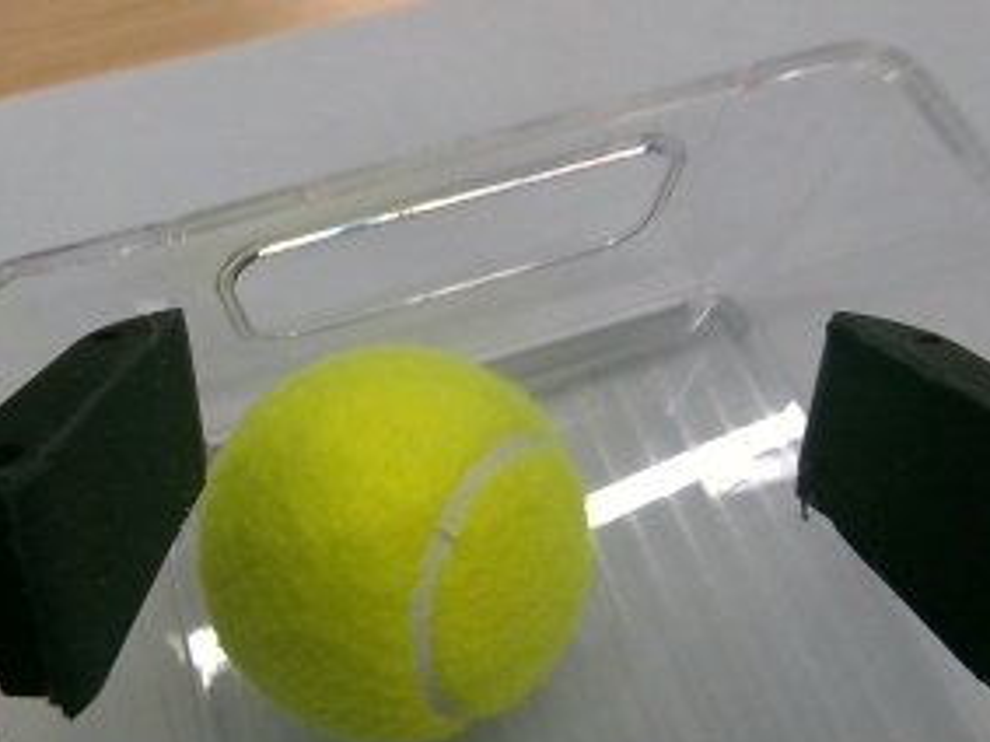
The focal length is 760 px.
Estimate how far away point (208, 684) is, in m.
0.148
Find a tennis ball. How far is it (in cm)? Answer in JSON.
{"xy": [397, 533], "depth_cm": 9.9}
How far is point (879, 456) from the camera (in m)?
0.086
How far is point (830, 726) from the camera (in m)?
0.148
